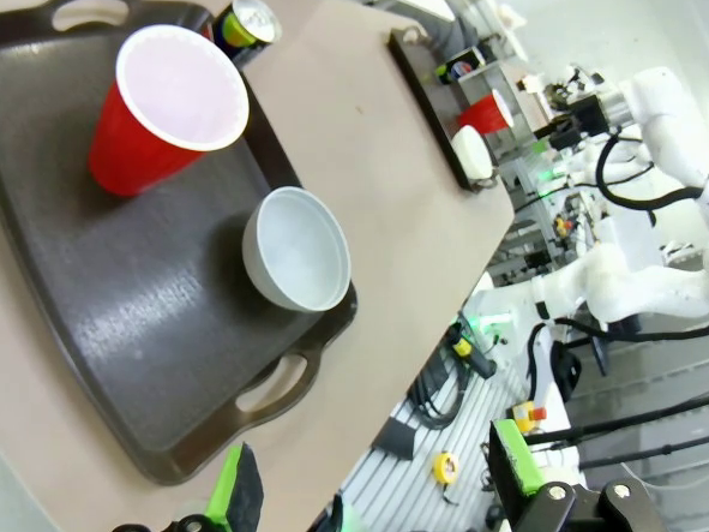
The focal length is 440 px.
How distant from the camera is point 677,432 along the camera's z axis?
1987 mm

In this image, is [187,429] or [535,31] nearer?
[187,429]

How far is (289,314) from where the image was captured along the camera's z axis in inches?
15.87

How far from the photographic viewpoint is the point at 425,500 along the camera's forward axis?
0.713 meters

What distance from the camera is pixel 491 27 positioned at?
8.676ft

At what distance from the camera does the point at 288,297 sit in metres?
0.337

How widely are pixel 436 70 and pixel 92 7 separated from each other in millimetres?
825

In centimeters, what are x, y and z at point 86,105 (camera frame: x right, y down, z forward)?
(-21.4, -13.0, 28.7)

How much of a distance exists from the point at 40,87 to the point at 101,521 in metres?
0.318

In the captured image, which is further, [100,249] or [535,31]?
[535,31]

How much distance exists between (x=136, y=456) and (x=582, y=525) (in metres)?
0.253

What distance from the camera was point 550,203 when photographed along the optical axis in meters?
2.410

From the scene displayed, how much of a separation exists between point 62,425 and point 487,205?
924 mm

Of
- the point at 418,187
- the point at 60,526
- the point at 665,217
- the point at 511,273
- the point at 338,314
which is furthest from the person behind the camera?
the point at 665,217

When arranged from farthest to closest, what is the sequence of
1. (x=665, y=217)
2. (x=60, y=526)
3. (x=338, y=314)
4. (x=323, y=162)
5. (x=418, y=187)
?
(x=665, y=217), (x=418, y=187), (x=323, y=162), (x=338, y=314), (x=60, y=526)

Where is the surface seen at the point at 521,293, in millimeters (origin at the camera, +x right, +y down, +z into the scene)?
(419, 68, 1039)

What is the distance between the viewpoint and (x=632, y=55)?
2.990 meters

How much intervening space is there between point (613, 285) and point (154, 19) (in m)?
0.926

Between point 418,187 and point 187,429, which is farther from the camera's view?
point 418,187

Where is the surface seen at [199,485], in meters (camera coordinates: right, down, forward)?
(-0.115, 0.162, 0.279)

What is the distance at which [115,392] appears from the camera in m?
0.254

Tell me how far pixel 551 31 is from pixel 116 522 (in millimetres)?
4301

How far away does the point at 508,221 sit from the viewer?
41.61 inches
